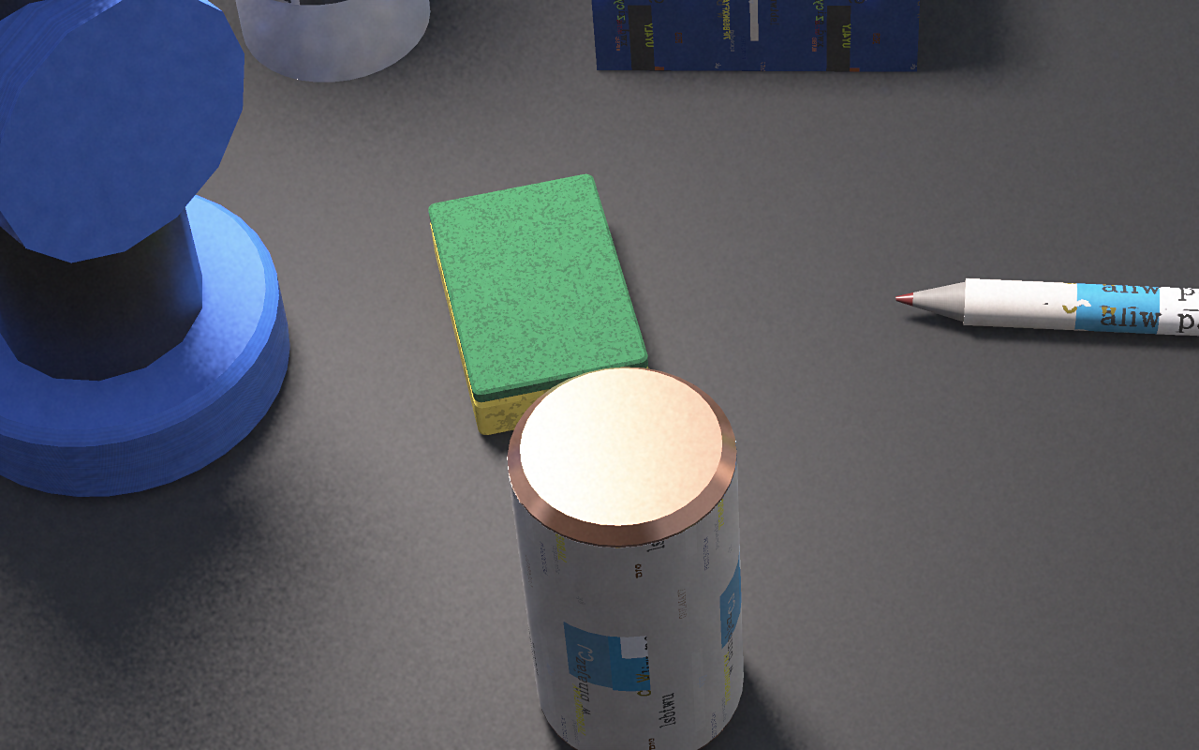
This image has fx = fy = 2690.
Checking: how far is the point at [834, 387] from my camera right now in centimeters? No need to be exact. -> About 94 cm.
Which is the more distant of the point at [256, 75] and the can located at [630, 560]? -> The point at [256, 75].
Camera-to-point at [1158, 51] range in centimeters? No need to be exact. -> About 104 cm.
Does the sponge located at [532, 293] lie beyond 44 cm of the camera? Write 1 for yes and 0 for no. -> 1
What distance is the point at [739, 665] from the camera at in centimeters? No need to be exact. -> About 84 cm.
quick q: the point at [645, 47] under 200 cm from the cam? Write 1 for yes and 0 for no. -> 1
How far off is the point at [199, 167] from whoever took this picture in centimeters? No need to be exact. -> About 86 cm.
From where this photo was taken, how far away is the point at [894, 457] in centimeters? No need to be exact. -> About 92 cm.
